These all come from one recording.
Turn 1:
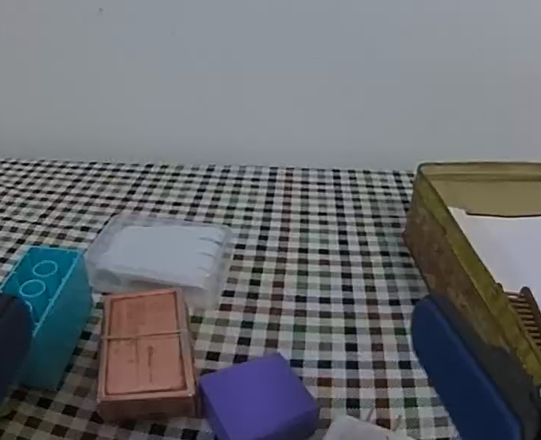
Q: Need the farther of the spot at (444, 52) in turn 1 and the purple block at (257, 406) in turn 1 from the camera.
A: The spot at (444, 52) in turn 1.
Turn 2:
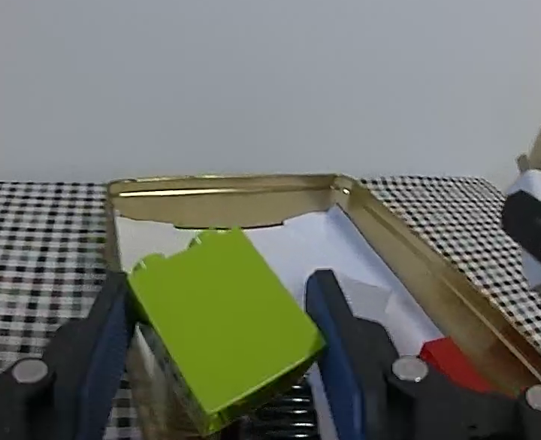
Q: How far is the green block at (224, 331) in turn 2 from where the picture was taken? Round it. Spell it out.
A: Ten centimetres.
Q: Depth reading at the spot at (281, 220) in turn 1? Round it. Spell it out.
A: Thirty-two centimetres.
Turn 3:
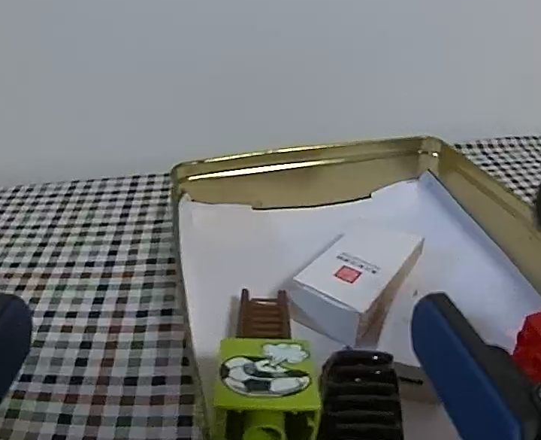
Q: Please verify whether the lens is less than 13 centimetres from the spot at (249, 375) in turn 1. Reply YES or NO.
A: NO.
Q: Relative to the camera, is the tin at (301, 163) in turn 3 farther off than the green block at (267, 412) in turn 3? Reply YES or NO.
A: YES.
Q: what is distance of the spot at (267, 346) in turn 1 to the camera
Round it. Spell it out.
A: Twenty-two centimetres.
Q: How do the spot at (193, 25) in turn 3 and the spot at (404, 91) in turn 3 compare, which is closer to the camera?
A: The spot at (193, 25) in turn 3.
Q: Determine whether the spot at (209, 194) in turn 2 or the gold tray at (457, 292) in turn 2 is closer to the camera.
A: The gold tray at (457, 292) in turn 2.
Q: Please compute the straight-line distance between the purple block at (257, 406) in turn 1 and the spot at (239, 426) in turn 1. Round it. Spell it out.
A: One centimetre.
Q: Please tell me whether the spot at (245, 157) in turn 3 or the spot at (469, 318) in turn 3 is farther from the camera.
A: The spot at (245, 157) in turn 3.
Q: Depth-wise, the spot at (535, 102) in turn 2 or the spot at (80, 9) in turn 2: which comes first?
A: The spot at (80, 9) in turn 2.
